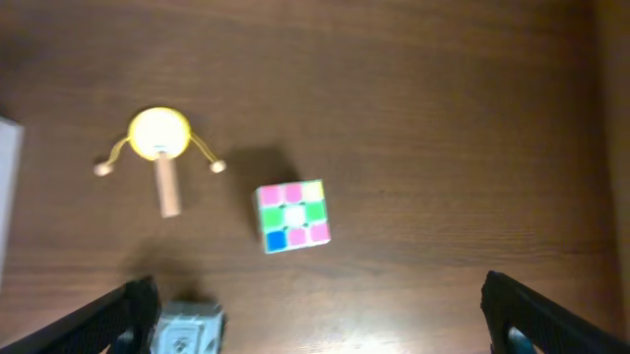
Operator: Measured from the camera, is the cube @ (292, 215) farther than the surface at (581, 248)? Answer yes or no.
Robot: no
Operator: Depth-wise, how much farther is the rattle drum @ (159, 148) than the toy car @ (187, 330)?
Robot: Approximately 6.1 centimeters.
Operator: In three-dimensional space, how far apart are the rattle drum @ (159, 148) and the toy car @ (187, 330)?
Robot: Roughly 16.1 centimeters in a straight line.
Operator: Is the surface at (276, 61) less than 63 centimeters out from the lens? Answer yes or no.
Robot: yes
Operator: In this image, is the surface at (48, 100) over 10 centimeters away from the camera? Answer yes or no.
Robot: yes
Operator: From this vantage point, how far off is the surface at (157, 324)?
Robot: 23.3 centimeters, roughly.
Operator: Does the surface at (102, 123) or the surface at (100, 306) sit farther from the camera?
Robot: The surface at (102, 123), I'd say.
